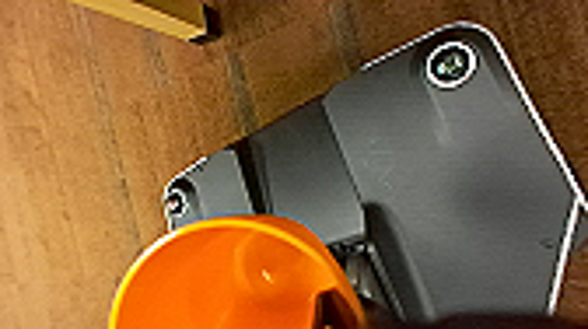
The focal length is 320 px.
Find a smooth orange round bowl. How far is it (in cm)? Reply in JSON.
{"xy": [236, 271], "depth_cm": 17.2}
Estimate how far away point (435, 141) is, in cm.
40.8
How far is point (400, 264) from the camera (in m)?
0.411
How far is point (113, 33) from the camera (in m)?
1.096
